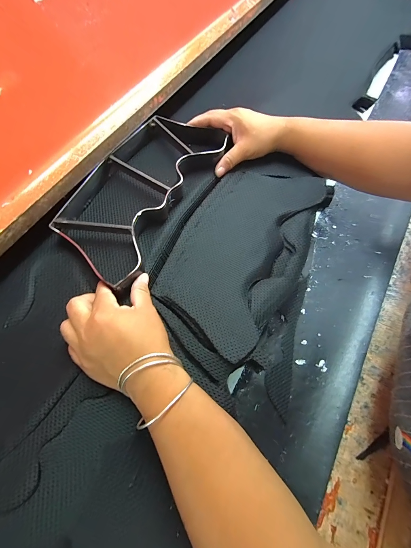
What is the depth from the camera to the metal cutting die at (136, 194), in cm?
34.5
